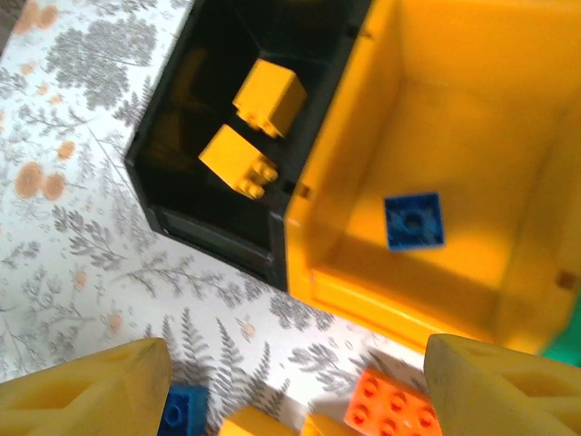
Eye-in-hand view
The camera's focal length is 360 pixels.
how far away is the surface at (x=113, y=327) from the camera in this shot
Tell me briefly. 0.296 metres or so.
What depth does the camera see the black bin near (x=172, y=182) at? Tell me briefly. Maybe 0.255 metres.
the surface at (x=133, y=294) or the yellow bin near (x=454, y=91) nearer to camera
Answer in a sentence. The yellow bin near (x=454, y=91) is closest.
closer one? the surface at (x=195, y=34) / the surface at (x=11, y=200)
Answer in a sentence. It's the surface at (x=195, y=34).
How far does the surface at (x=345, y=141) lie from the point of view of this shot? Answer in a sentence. It's about 0.184 metres away.
